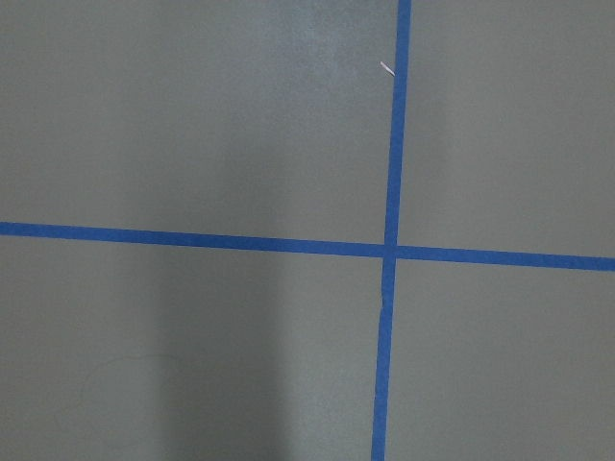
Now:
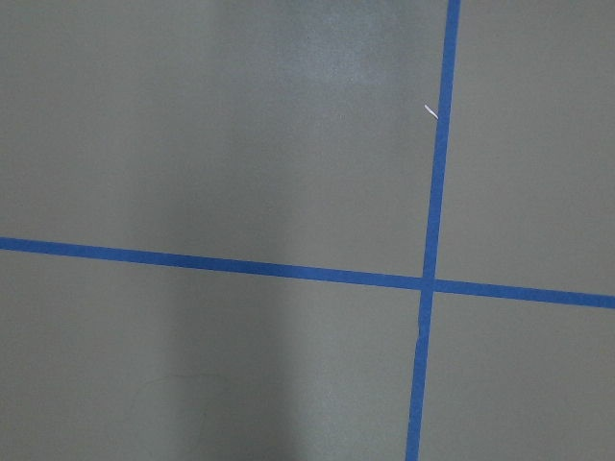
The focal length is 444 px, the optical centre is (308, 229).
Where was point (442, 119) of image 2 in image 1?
[399, 76]
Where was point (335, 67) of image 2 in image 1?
[285, 26]
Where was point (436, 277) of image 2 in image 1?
[398, 243]
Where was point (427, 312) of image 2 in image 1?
[390, 280]
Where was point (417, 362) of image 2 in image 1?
[381, 333]
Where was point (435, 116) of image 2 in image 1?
[392, 73]
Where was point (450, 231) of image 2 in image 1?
[411, 195]
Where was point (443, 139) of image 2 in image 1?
[401, 98]
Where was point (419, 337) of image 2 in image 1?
[382, 307]
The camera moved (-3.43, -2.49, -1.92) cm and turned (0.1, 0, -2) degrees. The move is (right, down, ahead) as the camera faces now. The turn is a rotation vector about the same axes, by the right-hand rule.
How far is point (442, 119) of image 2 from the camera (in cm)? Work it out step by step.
Match in image 1: (399, 76)
Lens distortion: small
With the camera's turn undone = (399, 76) rotated by (-0.1, 0, 2) degrees = (404, 80)
Parallax in y = 80 - 119 = -39 px
Pixels from centre = 80 - 229 = -149 px
Depth = (focal length * move down - pixels from centre * move ahead) / parallax = (444 * (-2.49) - (-149) * (-1.92)) / (-39) = (-1105.56 - 286.08) / (-39) = -1391.64 / (-39) = 35.7 cm
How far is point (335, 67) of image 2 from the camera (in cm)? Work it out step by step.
Match in image 1: (285, 26)
Lens distortion: small
With the camera's turn undone = (285, 26) rotated by (-0.1, 0, 2) degrees = (292, 26)
Parallax in x = 292 - 335 = -43 px
Pixels from centre = 292 - 308 = -16 px
Depth = (focal length * move right - pixels from centre * move ahead) / parallax = (444 * (-3.43) - (-16) * (-1.92)) / (-43) = (-1522.92 - 30.72) / (-43) = -1553.64 / (-43) = 36.1 cm
